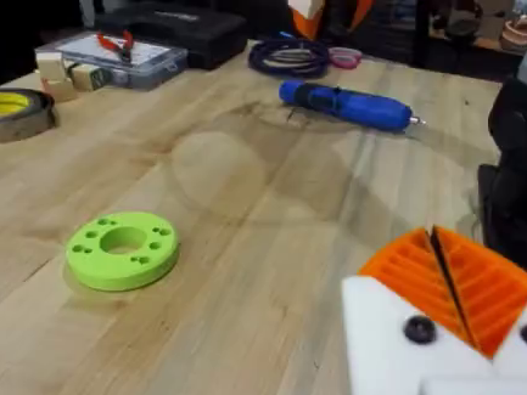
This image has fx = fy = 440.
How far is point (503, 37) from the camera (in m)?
1.539
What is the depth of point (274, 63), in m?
0.818
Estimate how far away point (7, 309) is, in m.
0.336
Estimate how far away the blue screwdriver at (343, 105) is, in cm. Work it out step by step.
Actual size ~ 22.8 cm
Edge pixels: (279, 93), (423, 121)
Apparent size = sqrt((423 - 279)**2 + (121 - 93)**2) = 147 px
Depth = focal length * actual size / apparent size = 440 * 22.8 / 147 = 68.2 cm
